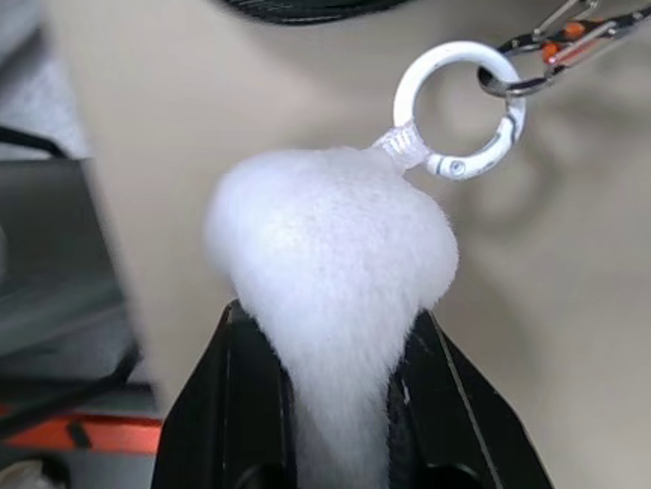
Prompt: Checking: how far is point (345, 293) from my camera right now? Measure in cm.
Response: About 7.3 cm.

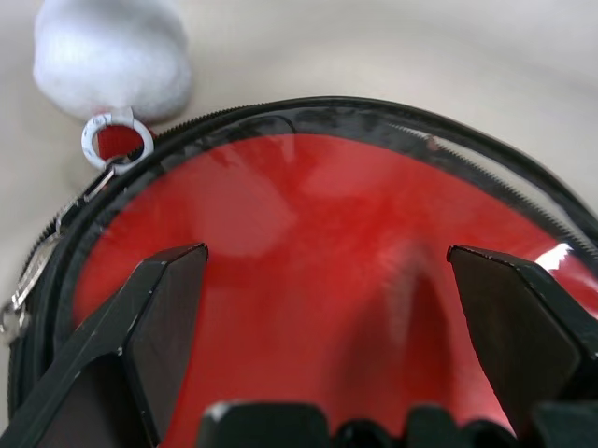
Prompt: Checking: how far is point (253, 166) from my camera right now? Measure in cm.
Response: About 12.9 cm.

